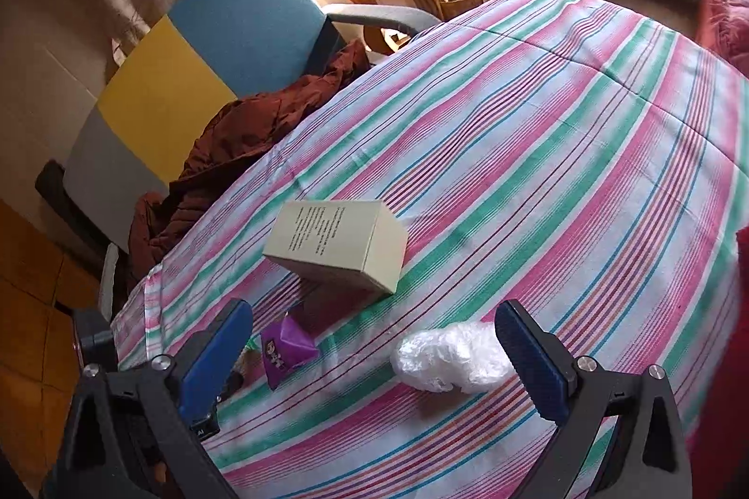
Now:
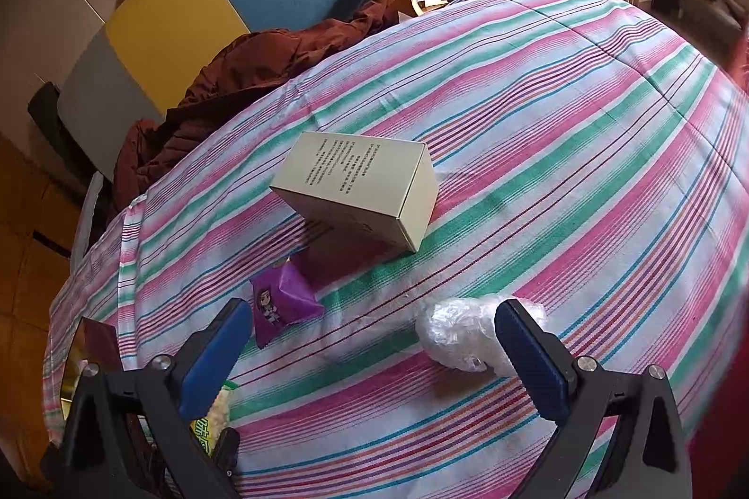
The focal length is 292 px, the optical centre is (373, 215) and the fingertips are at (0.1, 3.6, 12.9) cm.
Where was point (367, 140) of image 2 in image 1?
[334, 205]
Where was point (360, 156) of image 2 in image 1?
[329, 220]
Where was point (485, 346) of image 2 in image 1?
[446, 370]
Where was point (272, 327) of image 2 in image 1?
[279, 371]
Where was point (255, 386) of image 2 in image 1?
[273, 423]
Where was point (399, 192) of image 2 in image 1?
[361, 249]
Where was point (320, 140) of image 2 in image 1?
[298, 209]
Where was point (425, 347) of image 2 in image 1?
[398, 375]
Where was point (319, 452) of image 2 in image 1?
[331, 473]
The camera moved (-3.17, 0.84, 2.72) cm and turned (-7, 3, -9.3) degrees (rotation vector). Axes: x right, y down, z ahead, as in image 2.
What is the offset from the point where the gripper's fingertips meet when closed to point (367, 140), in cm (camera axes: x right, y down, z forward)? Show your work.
In image 1: (334, 205)
Lens distortion: small
With the camera's turn undone = (334, 205) rotated by (7, -3, 9.3) degrees = (323, 161)
Parallax in x = 323 − 367 = -44 px
Pixels from centre = 323 − 373 = -50 px
Depth = (focal length × move right − pixels from centre × move ahead) ÷ parallax = (292 × (-3.17) − (-50) × 2.72) ÷ (-44) = (-925.64 − (-136)) ÷ (-44) = -789.64 ÷ (-44) = 17.9 cm
Right of the camera = (x − centre x) × depth ÷ focal length = (367 − 373) × 17.9 ÷ 292 = -0.4 cm
Down from the camera = (y − centre y) × depth ÷ focal length = (140 − 215) × 17.9 ÷ 292 = -4.6 cm
Offset = (right, down, depth) − fingertips = (-0.4, -4.6, 17.9) − (0.1, 3.6, 12.9) = (-0.5, -8.2, 5.0) cm
Would the fingertips close on that exact spot? no
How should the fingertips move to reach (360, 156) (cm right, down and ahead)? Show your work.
In image 1: (329, 220)
Lens distortion: small
With the camera's turn undone = (329, 220) rotated by (7, -3, 9.3) degrees = (316, 176)
Parallax in x = 316 − 360 = -44 px
Pixels from centre = 316 − 373 = -57 px
Depth = (focal length × move right − pixels from centre × move ahead) ÷ parallax = (292 × (-3.17) − (-57) × 2.72) ÷ (-44) = (-925.64 − (-155.04)) ÷ (-44) = -770.6 ÷ (-44) = 17.5 cm
Right of the camera = (x − centre x) × depth ÷ focal length = (360 − 373) × 17.5 ÷ 292 = -0.8 cm
Down from the camera = (y − centre y) × depth ÷ focal length = (156 − 215) × 17.5 ÷ 292 = -3.5 cm
Offset = (right, down, depth) − fingertips = (-0.8, -3.5, 17.5) − (0.1, 3.6, 12.9) = (-0.9, -7.1, 4.6) cm
Would the fingertips close on that exact spot? no
